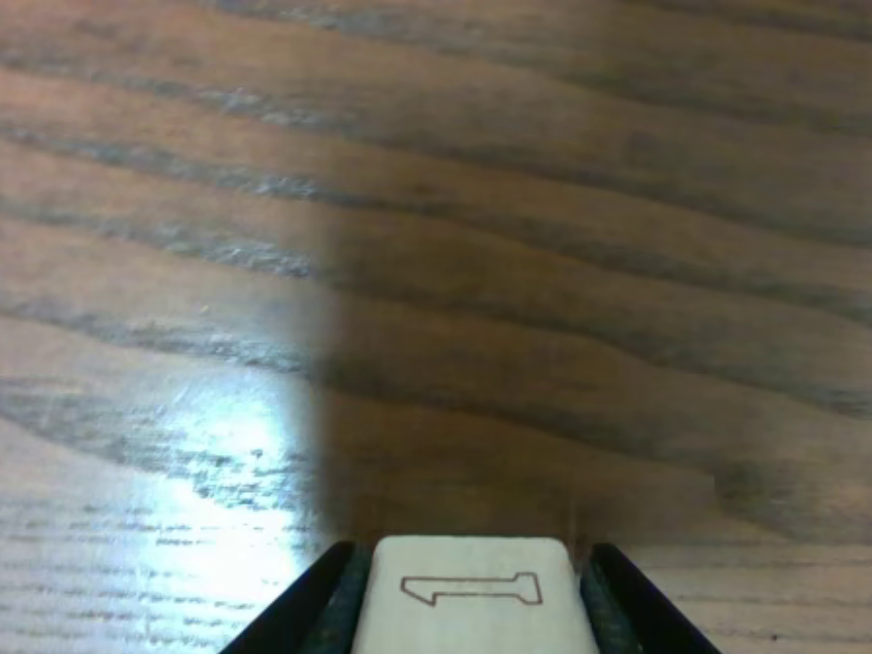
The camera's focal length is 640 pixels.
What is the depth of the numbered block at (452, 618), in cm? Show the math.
True size ≈ 2.8 cm
Opposite edges: (361, 618), (586, 618)
Size in the image = 586 - 361 = 225 px
Depth = focal length * true size / size in the image = 640 * 2.8 / 225 = 8.0 cm
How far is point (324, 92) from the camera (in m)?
0.084
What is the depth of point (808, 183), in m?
0.089
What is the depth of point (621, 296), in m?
0.091
